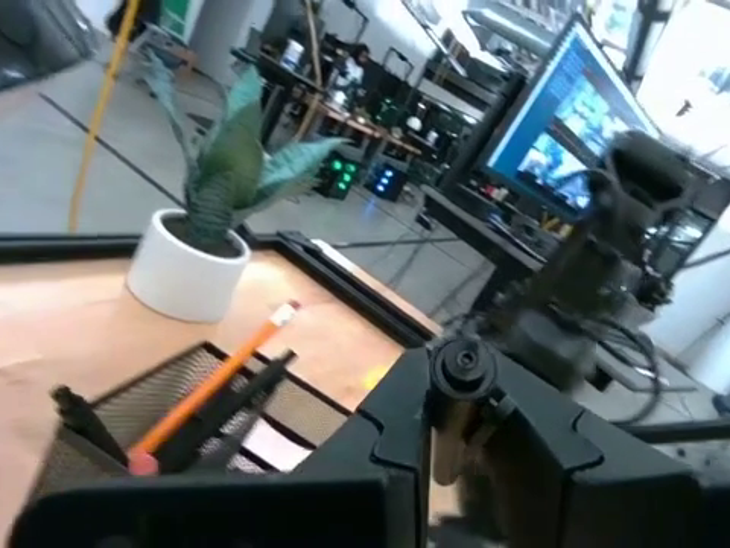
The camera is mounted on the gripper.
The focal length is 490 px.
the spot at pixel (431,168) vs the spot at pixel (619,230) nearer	the spot at pixel (619,230)
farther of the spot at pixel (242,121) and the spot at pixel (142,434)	the spot at pixel (242,121)
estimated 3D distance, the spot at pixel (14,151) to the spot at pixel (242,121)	2.96 metres
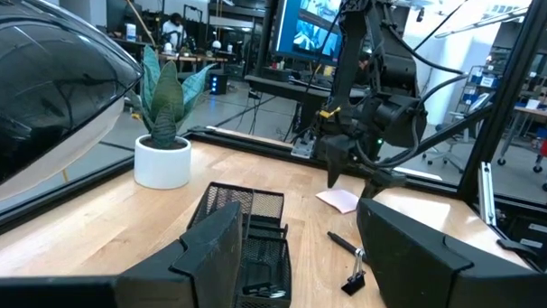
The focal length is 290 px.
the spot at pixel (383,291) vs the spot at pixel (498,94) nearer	the spot at pixel (383,291)
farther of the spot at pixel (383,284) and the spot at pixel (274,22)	the spot at pixel (274,22)
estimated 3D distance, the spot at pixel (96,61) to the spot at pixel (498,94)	0.77 metres
